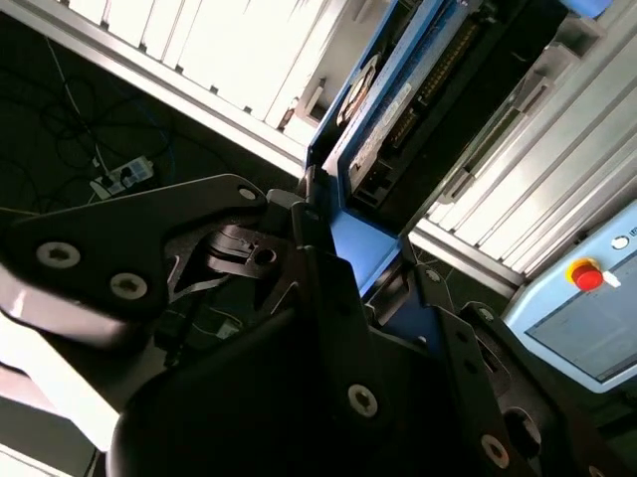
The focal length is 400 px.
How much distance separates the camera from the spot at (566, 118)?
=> 0.409 m from the camera.
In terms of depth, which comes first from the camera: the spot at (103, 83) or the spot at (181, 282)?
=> It looks like the spot at (181, 282) is nearer.
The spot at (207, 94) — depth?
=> The spot at (207, 94) sits about 0.416 m away.
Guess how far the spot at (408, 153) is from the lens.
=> About 0.126 m from the camera.
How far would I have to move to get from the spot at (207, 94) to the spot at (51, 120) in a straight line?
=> That's roughly 1.180 m.
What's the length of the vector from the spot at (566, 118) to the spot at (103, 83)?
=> Roughly 1.291 m.
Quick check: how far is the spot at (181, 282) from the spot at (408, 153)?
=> About 0.079 m, straight-line.
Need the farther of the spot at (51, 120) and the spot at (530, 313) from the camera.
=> I'd go with the spot at (51, 120).
